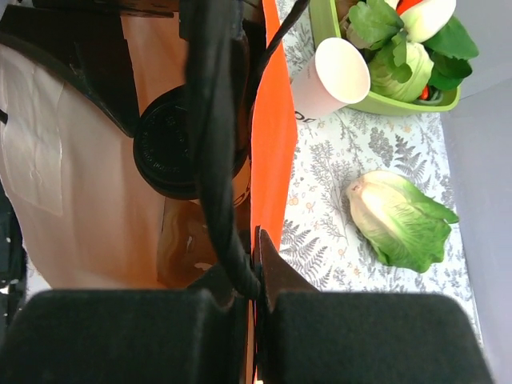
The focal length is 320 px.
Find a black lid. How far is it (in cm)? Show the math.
Location: (161, 140)
Endpoints: (156, 99), (168, 197)
Apparent span = sqrt((168 - 156)^2 + (197 - 99)^2) = 99 px
True span ≈ 7.2 cm
Depth = focal length * true span / apparent span = 320 * 7.2 / 99 = 23.3 cm
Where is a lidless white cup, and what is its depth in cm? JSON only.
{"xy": [333, 82], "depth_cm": 43.6}
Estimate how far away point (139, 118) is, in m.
0.23
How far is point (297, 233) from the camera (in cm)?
45.5
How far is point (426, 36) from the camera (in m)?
0.47
